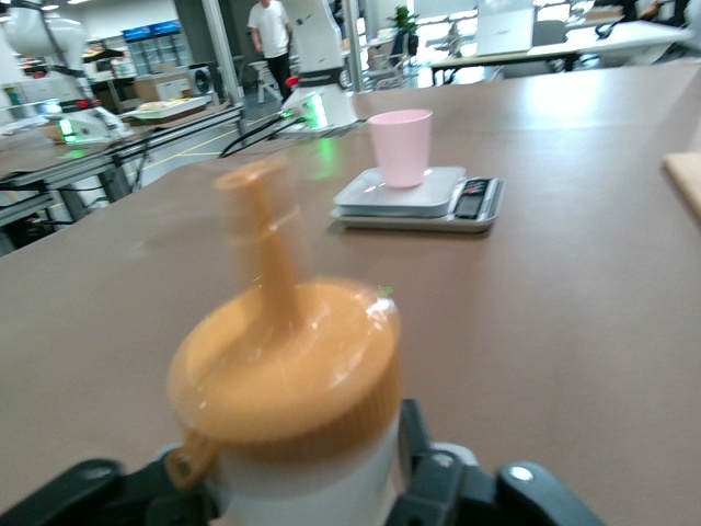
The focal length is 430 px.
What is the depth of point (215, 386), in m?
0.09
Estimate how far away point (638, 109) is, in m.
0.91
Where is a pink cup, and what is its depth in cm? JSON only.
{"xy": [400, 132], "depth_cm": 48.9}
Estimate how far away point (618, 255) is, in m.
0.41
